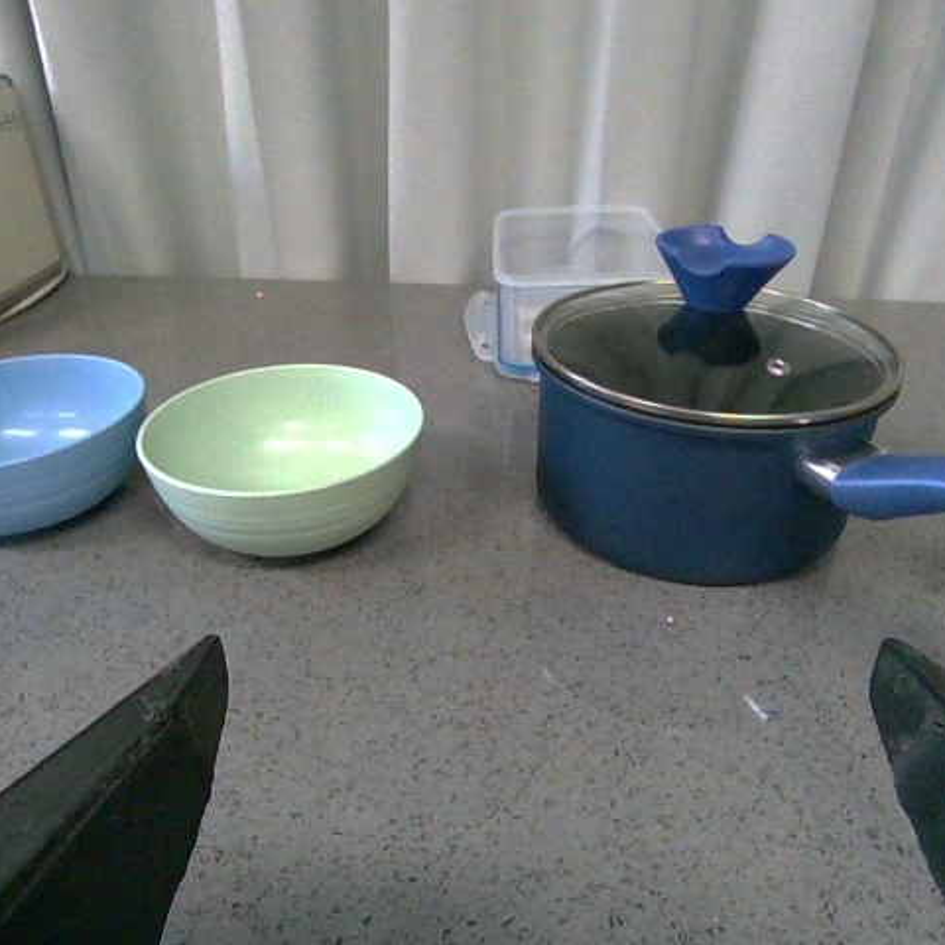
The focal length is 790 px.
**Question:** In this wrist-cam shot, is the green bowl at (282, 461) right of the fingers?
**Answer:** no

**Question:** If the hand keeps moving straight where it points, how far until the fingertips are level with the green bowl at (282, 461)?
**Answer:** about 29.8 cm

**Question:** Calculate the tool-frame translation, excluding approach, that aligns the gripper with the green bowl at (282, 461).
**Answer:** left: 11.0 cm, down: 13.4 cm

